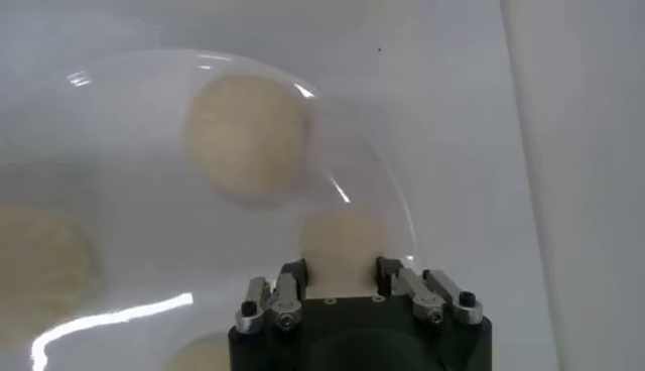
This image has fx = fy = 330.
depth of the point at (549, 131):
34 cm
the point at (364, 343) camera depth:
13 cm
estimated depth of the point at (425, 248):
30 cm
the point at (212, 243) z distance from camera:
24 cm
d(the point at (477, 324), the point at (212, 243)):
18 cm
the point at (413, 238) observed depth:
29 cm
